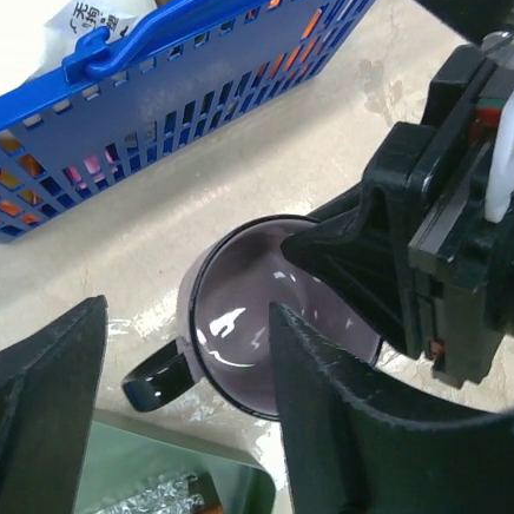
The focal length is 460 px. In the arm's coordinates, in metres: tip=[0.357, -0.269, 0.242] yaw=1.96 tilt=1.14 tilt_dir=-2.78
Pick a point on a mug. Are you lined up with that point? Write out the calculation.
Mug: at (229, 289)
Where the gripper would land, going straight down: (185, 324)
Offset right in the picture ≈ 0.024 m
Offset up in the picture ≈ 0.025 m
Picture right, in the arm's axes = (cos(yaw), sin(yaw)) = (cos(1.96), sin(1.96)) = (-0.379, 0.925)
Picture up, in the arm's axes = (-sin(yaw), cos(yaw)) = (-0.925, -0.379)
Move = offset right × picture right + offset up × picture up = 0.024 × (-0.379, 0.925) + 0.025 × (-0.925, -0.379) = (-0.032, 0.013) m
Goal = tip + move = (0.357, -0.269) + (-0.032, 0.013) = (0.325, -0.256) m
Distance to move = √((-0.032)² + 0.013²) = 0.035 m
Lined up (within 0.02 m)? 0.035 ≥ 0.02, so no
